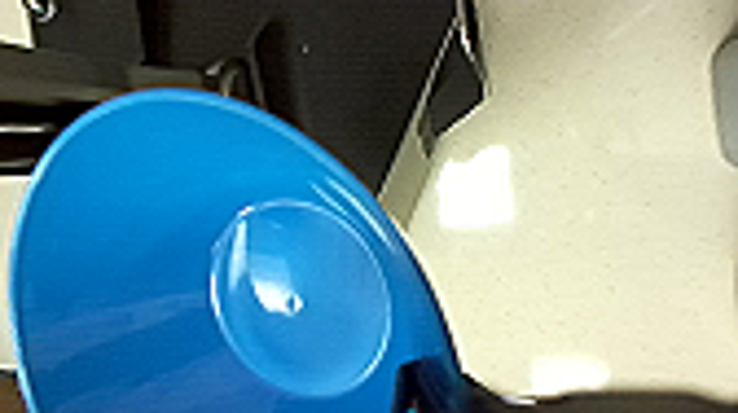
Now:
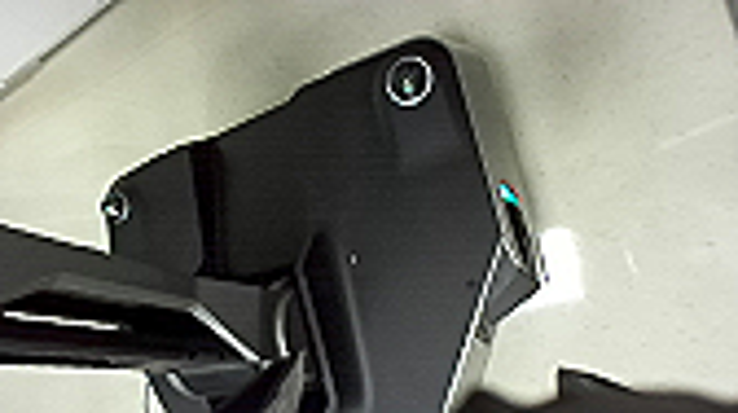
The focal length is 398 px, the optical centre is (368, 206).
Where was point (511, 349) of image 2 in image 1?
[447, 192]
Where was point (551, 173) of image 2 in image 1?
[508, 18]
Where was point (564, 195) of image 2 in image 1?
[516, 42]
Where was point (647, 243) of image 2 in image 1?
[583, 93]
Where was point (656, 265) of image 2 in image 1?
[586, 114]
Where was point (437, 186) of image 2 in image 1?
out of view
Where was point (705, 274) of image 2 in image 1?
[625, 123]
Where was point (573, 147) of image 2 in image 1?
out of view
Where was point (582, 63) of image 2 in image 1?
out of view
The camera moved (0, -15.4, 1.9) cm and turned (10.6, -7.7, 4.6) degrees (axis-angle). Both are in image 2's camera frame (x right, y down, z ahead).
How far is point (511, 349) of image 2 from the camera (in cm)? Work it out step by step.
Same point in image 1: (447, 192)
Lens distortion: small
Corrected for the turn = (447, 192) rotated by (-10.6, 7.7, -4.6) degrees = (507, 258)
Disparity in y = 258 − 349 = -91 px
Pixels from centre = 258 − 206 = 52 px
Depth = (focal length × move down − pixels from centre × move ahead) ÷ disparity = (398 × (-15.4) − 52 × 1.9) ÷ (-91) = (-6129.2 − 98.8) ÷ (-91) = -6228 ÷ (-91) = 68.4 cm
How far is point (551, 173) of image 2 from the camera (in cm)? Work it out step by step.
Same point in image 1: (508, 18)
Lens distortion: small
Corrected for the turn = (508, 18) rotated by (-10.6, 7.7, -4.6) degrees = (546, 82)
Disparity in y = 82 − 173 = -91 px
Pixels from centre = 82 − 206 = -124 px
Depth = (focal length × move down − pixels from centre × move ahead) ÷ disparity = (398 × (-15.4) − (-124) × 1.9) ÷ (-91) = (-6129.2 − (-235.6)) ÷ (-91) = -5893.6 ÷ (-91) = 64.8 cm
